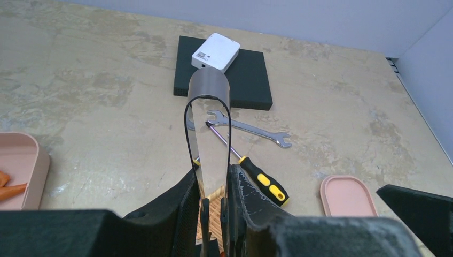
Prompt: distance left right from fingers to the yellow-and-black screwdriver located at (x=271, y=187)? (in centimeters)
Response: right by 7.3 cm

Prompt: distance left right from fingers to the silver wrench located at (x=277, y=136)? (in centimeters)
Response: right by 10.2 cm

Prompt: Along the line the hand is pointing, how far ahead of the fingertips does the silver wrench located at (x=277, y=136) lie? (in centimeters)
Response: ~21.1 cm

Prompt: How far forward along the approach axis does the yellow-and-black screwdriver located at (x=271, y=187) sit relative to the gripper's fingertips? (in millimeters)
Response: ~94 mm

